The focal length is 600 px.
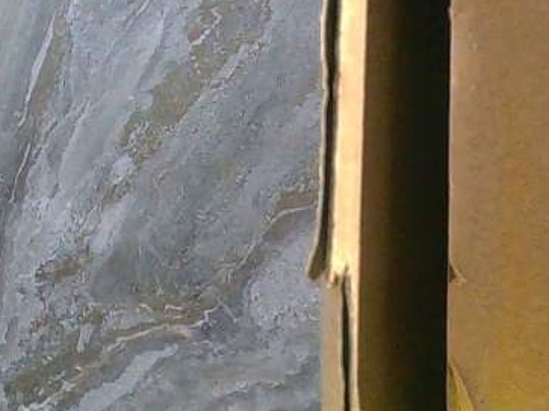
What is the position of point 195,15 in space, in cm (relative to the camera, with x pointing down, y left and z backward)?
(-10.4, 4.2, -33.5)

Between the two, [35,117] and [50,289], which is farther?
[35,117]

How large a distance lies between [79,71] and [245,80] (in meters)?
0.109

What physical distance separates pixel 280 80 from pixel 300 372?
0.146 meters

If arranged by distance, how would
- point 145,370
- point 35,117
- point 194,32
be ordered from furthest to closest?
point 35,117 → point 194,32 → point 145,370

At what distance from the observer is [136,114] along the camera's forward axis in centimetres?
34.0

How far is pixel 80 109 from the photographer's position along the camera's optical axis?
0.356 meters

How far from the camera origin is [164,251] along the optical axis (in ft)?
1.047

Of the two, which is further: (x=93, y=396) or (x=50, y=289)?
(x=50, y=289)

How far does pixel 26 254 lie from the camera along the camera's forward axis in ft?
1.165

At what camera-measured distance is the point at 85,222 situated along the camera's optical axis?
34.2cm

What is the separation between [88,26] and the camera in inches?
14.32

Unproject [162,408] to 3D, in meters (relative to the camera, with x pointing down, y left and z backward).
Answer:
(0.104, 0.057, -0.305)

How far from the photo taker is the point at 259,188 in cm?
30.3

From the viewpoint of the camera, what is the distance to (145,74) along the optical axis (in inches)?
13.46

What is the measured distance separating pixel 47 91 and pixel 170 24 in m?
0.088

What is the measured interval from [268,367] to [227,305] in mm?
37

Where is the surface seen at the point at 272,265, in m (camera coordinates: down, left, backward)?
(0.030, 0.000, -0.294)

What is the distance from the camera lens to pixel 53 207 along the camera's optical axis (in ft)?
1.157

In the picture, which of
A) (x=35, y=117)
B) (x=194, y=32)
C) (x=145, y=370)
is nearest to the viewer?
(x=145, y=370)

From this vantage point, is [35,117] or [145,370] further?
[35,117]

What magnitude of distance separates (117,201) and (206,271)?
6.9cm

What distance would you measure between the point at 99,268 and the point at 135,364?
0.188 ft
